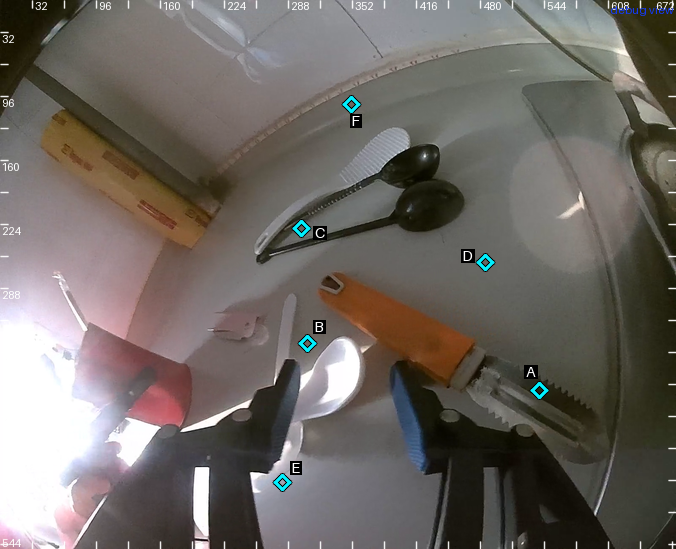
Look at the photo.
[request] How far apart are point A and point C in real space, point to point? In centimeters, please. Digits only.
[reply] 22.9
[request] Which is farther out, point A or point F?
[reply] point F
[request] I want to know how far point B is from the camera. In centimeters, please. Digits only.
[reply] 17.8
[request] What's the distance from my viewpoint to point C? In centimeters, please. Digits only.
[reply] 24.4
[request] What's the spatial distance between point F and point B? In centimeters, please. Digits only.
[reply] 32.4
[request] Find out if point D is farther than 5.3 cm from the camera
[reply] yep
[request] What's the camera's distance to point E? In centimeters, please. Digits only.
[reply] 13.3
